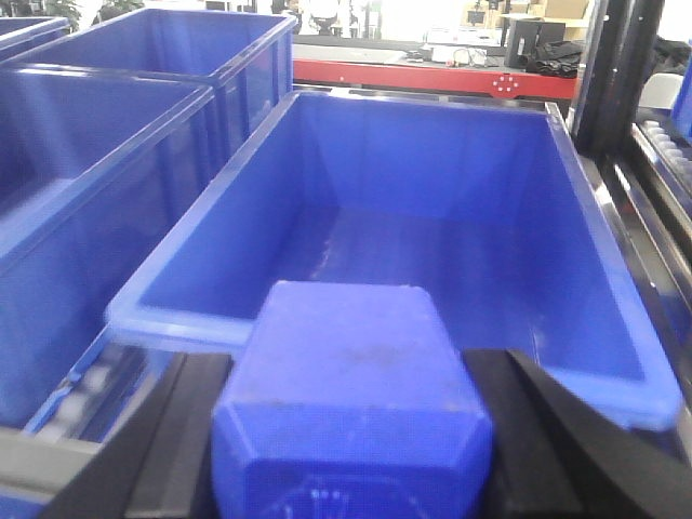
### distance from camera to the spot at pixel <252, 97>? Use mm. No need to be exact.
About 914 mm.

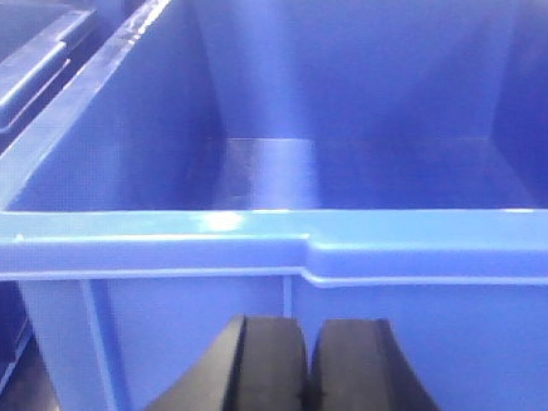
### distance from camera to the spot at pixel <253, 322>? Use mm. No need to be exact.
About 124 mm.

